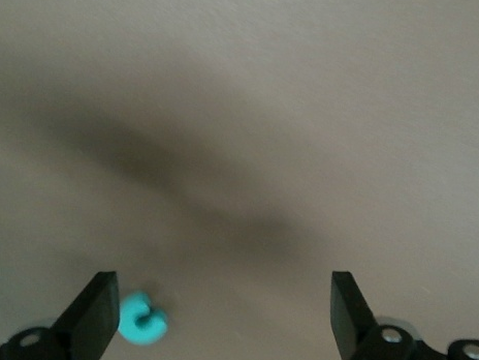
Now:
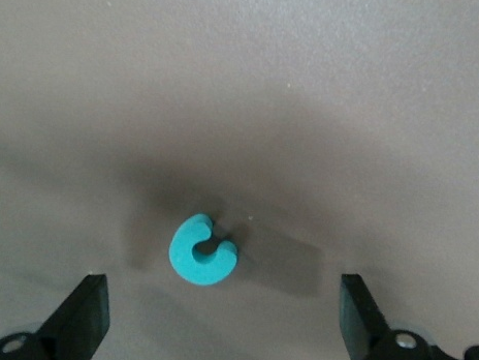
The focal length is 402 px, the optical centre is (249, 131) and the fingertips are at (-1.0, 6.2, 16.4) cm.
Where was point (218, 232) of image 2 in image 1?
[154, 306]
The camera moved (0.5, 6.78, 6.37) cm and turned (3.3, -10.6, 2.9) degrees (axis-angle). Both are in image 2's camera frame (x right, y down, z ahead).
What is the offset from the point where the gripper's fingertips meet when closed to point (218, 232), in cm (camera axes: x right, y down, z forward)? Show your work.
Same point in image 1: (154, 306)
Lens distortion: small
With the camera's turn undone = (154, 306) rotated by (-3.3, 10.6, -2.9) degrees = (238, 332)
Shift in y = 332 - 232 = 100 px
Pixels from centre = 332 - 131 = 201 px
Depth = (focal length * move down - pixels from centre * move ahead) / shift = (402 * 6.78 - 201 * 6.37) / 100 = (2725.56 - 1280.37) / 100 = 1445.19 / 100 = 14.5 cm
Right of the camera = (x - centre x) * depth / focal length = (218 - 249) * 14.5 / 402 = -1.1 cm
Down from the camera = (y - centre y) * depth / focal length = (232 - 131) * 14.5 / 402 = 3.6 cm
From the fingertips = (right, down, depth) - fingertips = (-1.1, 3.6, 14.5) - (-1.0, 6.2, 16.4) = (-0.1, -2.6, -1.9) cm
Would closing now pinch that exact spot? no
